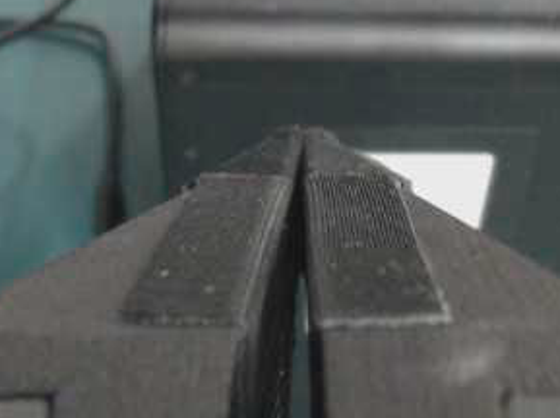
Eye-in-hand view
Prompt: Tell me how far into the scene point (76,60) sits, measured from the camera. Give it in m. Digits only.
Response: 0.511

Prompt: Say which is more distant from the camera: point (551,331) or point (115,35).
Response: point (115,35)

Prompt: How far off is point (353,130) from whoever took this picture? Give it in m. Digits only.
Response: 0.285

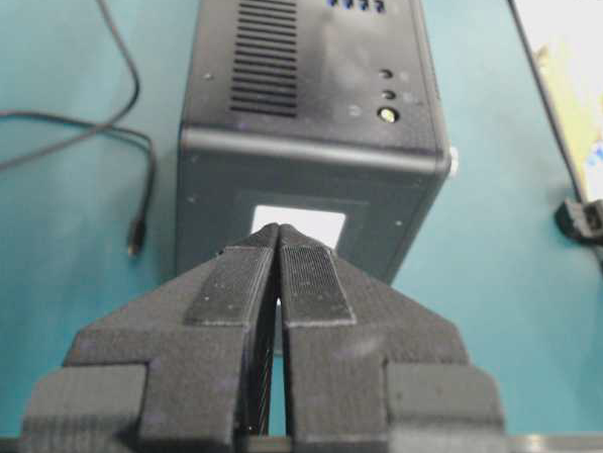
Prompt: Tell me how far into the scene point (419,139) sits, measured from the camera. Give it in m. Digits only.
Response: 0.285

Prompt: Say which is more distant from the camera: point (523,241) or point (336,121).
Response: point (523,241)

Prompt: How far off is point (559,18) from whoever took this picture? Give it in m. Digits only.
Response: 0.819

